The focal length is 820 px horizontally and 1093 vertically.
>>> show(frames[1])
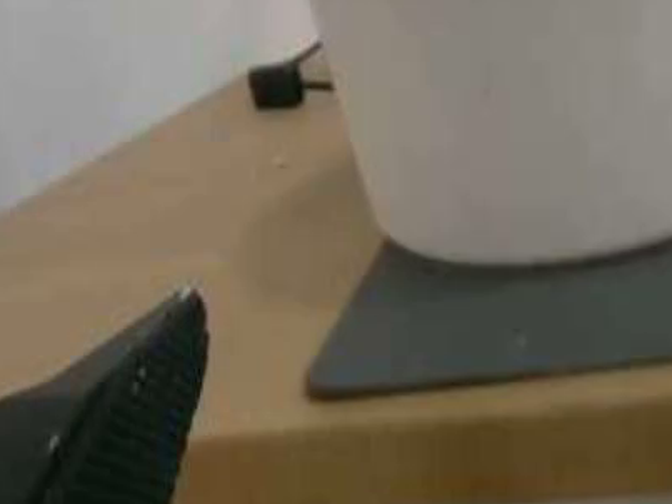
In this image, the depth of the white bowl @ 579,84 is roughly 0.245 metres.
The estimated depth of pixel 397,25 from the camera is 0.270 metres.
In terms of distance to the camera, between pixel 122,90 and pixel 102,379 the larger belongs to pixel 122,90.
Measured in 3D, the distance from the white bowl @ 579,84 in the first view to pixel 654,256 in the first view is 0.054 metres.
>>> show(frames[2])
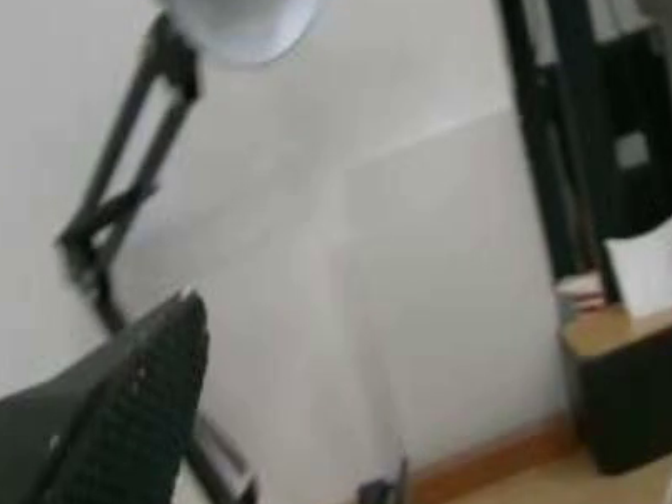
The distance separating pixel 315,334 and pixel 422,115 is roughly 0.181 metres.
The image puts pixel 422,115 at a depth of 0.714 metres.
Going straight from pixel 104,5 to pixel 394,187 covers 0.272 metres.
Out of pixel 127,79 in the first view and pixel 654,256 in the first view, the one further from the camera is pixel 127,79 in the first view.
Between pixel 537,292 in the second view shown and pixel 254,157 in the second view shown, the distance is 0.268 metres.
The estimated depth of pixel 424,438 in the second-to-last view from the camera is 0.229 metres.
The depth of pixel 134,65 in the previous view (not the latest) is 1.020 metres.
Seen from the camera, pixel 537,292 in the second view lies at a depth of 0.713 metres.
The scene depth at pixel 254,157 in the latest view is 0.739 metres.
